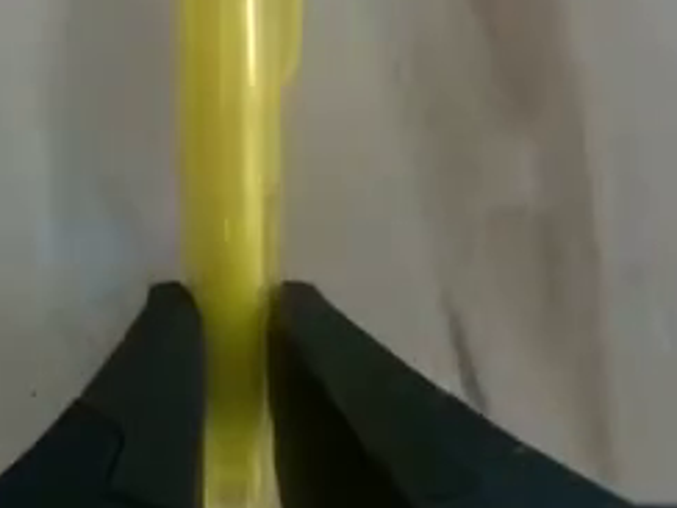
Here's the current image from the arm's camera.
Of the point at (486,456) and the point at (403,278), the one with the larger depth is the point at (403,278).
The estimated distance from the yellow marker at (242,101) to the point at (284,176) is 17 millimeters.
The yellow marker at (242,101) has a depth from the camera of 107 millimeters.
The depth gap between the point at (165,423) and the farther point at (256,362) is 38 millimeters.
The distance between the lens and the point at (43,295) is 119 millimeters.
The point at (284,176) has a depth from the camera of 121 millimeters.
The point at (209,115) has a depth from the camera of 107 millimeters.
